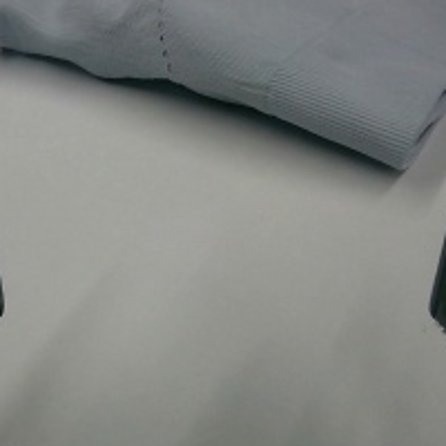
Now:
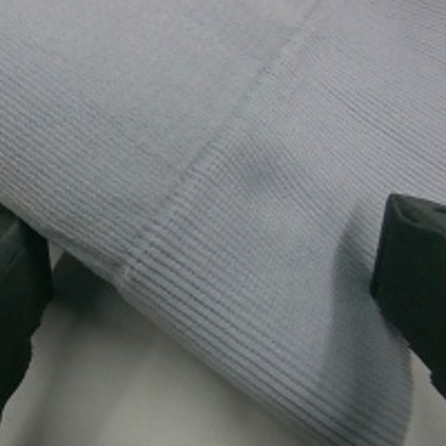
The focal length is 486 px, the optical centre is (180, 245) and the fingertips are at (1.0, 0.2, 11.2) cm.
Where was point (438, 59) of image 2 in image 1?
[443, 20]
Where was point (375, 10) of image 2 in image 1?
[406, 2]
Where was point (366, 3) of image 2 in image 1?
[401, 0]
